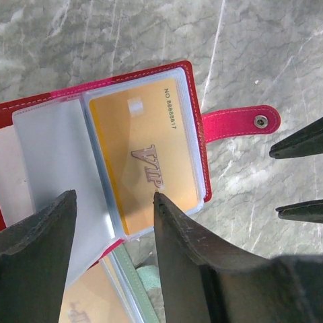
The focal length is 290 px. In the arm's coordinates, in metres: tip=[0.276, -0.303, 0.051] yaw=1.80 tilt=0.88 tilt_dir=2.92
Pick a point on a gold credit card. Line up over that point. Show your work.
Gold credit card: at (145, 154)
Spot straight below the gripper: (97, 189)
Offset right in the image: about 0.028 m
Offset up in the image: about 0.020 m
Image right, in the arm's axes = (cos(yaw), sin(yaw)) = (cos(1.80), sin(1.80)) = (-0.227, 0.974)
Image up, in the arm's axes = (-sin(yaw), cos(yaw)) = (-0.974, -0.227)
Move = offset right * image right + offset up * image up = 0.028 * (-0.227, 0.974) + 0.020 * (-0.974, -0.227) = (-0.026, 0.023) m
New position = tip + move = (0.276, -0.303) + (-0.026, 0.023) = (0.250, -0.280) m
Length of the move = sqrt((-0.026)^2 + 0.023^2) = 0.035 m
Lined up already (within 0.02 m)? 0.035 >= 0.02, so no
